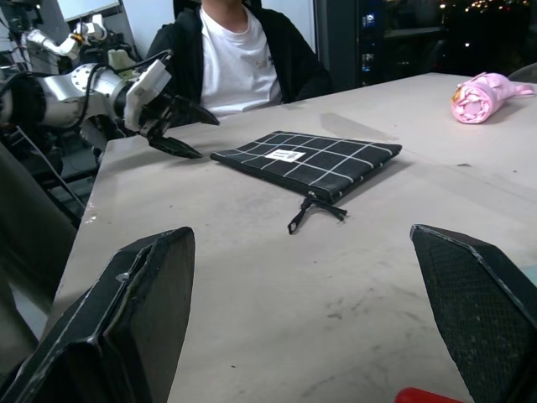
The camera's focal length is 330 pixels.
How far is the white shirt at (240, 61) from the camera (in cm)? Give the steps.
Actual size ≈ 18.7 cm
Edge pixels: (204, 62), (272, 61)
Apparent size = √((272 - 204)² + (62 - 61)²) = 68 px
Depth = focal length · actual size / apparent size = 330 · 18.7 / 68 = 90.8 cm
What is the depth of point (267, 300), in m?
0.222
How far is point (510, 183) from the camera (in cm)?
30.7
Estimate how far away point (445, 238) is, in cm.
8.4
